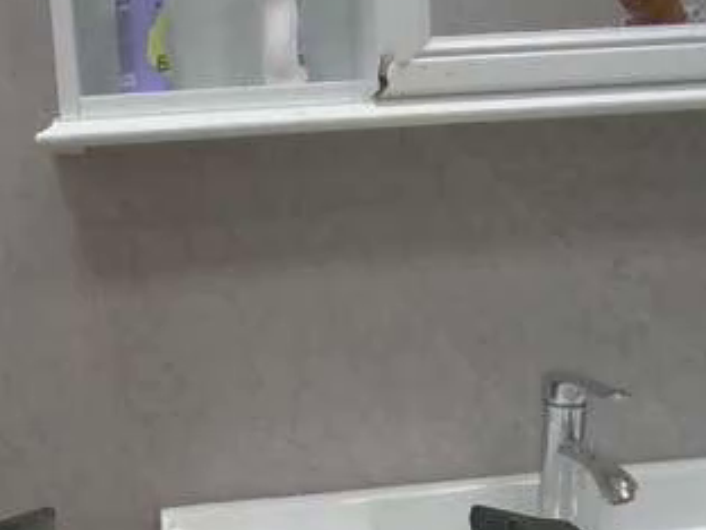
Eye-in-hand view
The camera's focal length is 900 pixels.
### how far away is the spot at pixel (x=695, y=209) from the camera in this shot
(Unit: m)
Around 0.974 m.

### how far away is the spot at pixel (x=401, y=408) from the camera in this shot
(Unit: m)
Around 0.921 m.

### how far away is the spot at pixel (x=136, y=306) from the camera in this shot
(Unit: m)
Around 0.855 m.

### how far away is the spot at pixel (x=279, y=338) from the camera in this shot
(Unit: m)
Around 0.888 m.

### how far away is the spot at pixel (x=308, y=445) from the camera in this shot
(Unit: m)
Around 0.903 m.

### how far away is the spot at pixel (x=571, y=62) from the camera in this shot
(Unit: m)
Around 0.809 m.

